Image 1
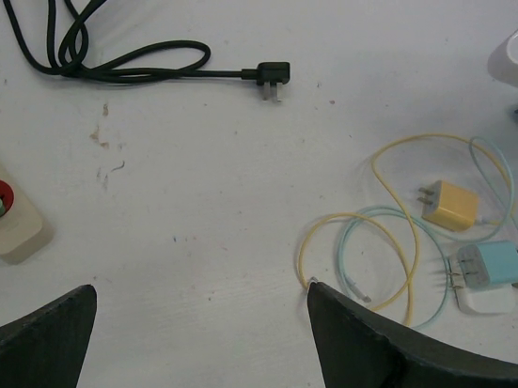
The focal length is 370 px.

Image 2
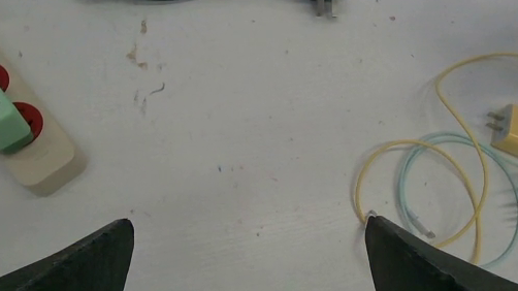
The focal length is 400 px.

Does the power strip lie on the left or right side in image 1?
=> left
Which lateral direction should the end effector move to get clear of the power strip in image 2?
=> right
